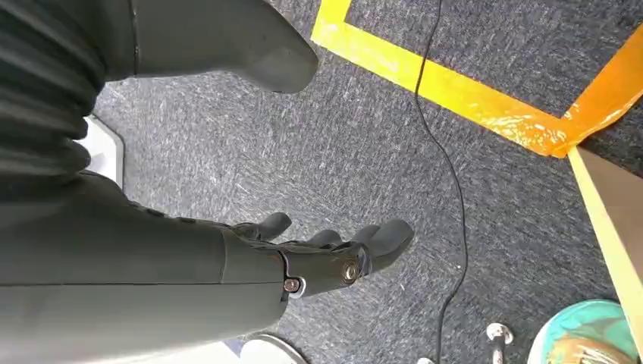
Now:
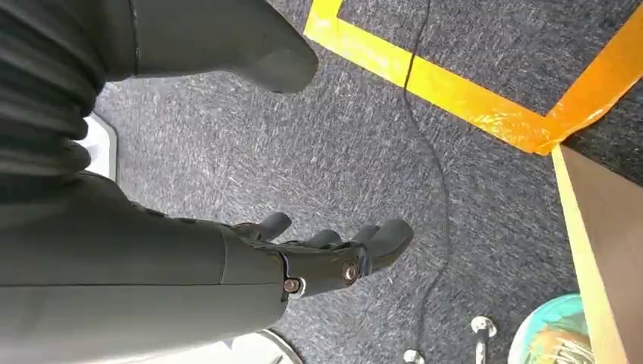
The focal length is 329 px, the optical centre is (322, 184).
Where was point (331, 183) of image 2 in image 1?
[340, 189]
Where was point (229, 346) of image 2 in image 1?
[237, 354]
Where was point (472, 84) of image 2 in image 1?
[483, 87]
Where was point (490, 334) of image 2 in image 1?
[507, 342]
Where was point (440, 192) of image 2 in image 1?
[452, 197]
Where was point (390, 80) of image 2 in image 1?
[400, 84]
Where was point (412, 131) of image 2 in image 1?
[423, 135]
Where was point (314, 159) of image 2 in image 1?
[322, 165]
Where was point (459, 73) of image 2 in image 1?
[470, 76]
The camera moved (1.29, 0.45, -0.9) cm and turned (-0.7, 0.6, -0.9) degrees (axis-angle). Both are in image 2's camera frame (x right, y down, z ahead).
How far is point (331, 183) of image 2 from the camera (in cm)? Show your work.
Match in image 1: (340, 189)
Lens distortion: small
Without the rotation = (340, 189) rotated by (0.7, -0.6, 0.9) degrees = (336, 185)
Shift in x = 336 - 331 = 5 px, too small to triangulate
Depth by eye ≈ 78.6 cm
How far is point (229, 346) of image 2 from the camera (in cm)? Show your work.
Match in image 1: (237, 354)
Lens distortion: small
Without the rotation = (237, 354) rotated by (0.7, -0.6, 0.9) degrees = (231, 348)
Shift in x = 231 - 229 = 2 px, too small to triangulate
Depth by eye ≈ 120.3 cm
